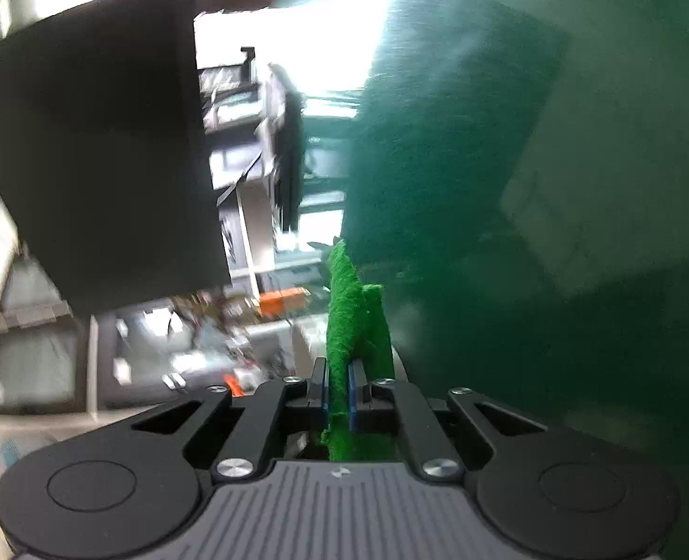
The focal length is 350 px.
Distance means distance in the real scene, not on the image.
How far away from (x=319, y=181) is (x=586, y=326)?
0.28m

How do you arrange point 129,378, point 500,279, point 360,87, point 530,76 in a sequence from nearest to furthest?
point 530,76 < point 500,279 < point 360,87 < point 129,378

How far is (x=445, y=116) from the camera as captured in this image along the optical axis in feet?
0.42

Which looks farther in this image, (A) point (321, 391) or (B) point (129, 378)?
(B) point (129, 378)

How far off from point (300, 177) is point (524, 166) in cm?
32.7

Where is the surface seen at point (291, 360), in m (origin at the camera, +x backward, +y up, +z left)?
(-0.701, -0.165, 0.108)

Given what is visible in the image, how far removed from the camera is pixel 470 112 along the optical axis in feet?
0.38

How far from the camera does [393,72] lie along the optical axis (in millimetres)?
158

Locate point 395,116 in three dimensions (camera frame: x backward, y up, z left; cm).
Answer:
(-16.8, 8.5, -2.7)

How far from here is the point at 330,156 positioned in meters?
0.28

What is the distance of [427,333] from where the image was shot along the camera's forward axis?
17.5 cm

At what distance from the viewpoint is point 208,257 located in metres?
0.56

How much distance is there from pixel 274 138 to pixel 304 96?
0.12 metres

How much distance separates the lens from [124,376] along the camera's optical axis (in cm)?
116.1

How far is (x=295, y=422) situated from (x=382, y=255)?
5.48 inches

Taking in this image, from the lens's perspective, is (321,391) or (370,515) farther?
(321,391)

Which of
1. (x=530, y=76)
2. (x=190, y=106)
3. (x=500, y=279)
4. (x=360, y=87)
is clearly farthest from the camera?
(x=190, y=106)

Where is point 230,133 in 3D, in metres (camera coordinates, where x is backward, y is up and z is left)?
(-0.483, 0.224, 0.174)

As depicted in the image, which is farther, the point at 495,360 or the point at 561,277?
the point at 495,360

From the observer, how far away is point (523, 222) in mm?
102

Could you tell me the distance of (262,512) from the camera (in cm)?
4.4

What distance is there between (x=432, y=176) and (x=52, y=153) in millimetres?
440

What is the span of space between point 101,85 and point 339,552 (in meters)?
0.44
